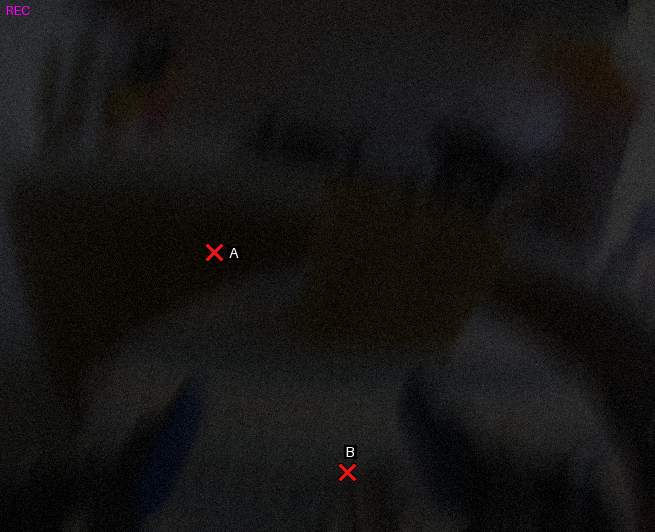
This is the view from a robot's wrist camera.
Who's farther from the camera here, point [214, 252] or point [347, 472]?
point [214, 252]
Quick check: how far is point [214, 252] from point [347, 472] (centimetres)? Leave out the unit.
32.7
